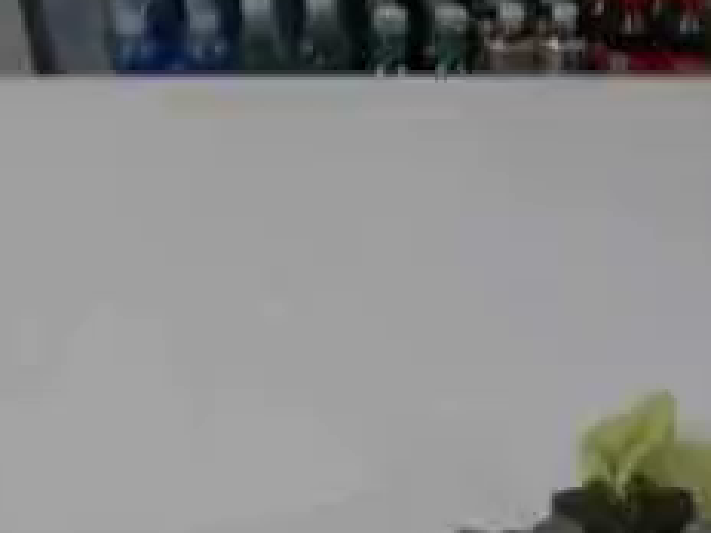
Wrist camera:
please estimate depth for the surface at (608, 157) 42.9 centimeters
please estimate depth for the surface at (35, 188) 42.1 centimeters
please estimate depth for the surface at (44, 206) 41.0 centimeters
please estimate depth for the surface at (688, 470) 26.9 centimeters
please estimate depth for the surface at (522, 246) 37.5 centimeters
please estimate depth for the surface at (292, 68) 124.2 centimeters
